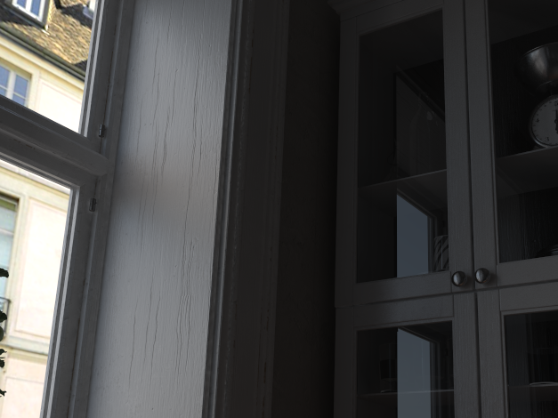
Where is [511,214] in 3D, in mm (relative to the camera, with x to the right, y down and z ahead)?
(570, 14, 1915)

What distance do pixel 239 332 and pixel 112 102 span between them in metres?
0.77

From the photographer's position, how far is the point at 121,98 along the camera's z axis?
2.21m

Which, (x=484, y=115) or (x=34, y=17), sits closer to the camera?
(x=484, y=115)

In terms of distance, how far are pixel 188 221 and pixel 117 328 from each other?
32 centimetres

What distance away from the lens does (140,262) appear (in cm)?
196

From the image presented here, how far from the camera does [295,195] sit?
217 cm

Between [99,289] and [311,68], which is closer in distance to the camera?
[99,289]

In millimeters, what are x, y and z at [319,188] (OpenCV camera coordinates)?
(119, -60, 2283)

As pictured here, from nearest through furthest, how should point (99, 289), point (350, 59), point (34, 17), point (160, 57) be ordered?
1. point (99, 289)
2. point (160, 57)
3. point (350, 59)
4. point (34, 17)

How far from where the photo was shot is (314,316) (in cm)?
214

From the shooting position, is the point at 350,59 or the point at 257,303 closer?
the point at 257,303

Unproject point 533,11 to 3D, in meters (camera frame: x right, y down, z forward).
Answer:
(0.67, -0.52, 2.06)

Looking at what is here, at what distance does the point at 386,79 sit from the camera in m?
2.28

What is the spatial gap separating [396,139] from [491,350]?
67cm

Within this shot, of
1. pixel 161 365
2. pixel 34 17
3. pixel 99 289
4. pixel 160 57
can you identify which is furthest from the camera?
pixel 34 17

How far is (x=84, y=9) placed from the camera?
724cm

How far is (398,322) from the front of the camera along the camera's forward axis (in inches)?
78.4

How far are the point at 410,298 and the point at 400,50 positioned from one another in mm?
741

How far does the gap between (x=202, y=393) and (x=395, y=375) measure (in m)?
0.52

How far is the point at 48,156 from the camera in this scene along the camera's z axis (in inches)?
78.6

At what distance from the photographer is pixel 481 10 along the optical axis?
2.14 metres

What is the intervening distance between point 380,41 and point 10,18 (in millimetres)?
4987
